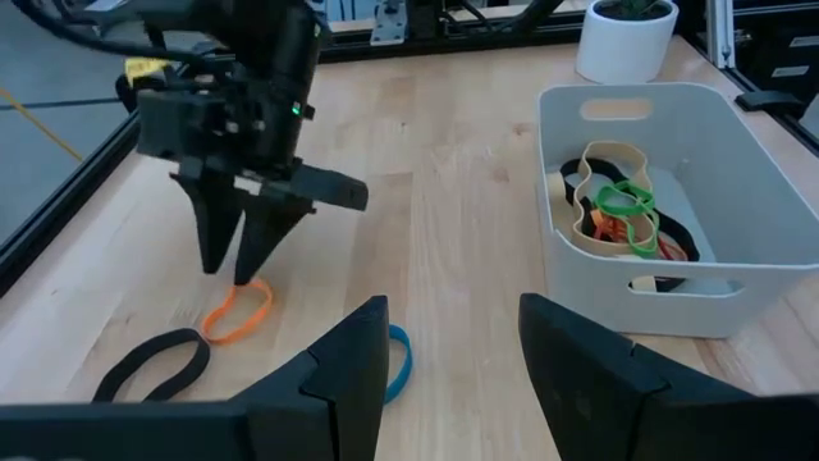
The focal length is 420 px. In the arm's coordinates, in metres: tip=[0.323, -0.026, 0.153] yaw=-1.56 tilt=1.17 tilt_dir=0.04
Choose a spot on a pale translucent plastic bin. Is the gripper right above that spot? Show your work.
Pale translucent plastic bin: pixel (726, 192)
Spot straight below the gripper: below the picture
Offset right in the picture ≈ 0.210 m
Offset up in the picture ≈ 0.172 m
Picture right, in the arm's axes = (cos(yaw), sin(yaw)) = (cos(-1.56), sin(-1.56)) = (0.011, -1.000)
Picture up, in the arm's axes = (-sin(yaw), cos(yaw)) = (1.000, 0.011)
Move = offset right × picture right + offset up × picture up = 0.210 × (0.011, -1.000) + 0.172 × (1.000, 0.011) = (0.174, -0.208) m
New position = tip + move = (0.323, -0.026) + (0.174, -0.208) = (0.497, -0.234) m
Distance to move = √(0.174² + (-0.208)²) = 0.271 m
Lined up (within 0.02 m)? 0.271 ≥ 0.02, so no
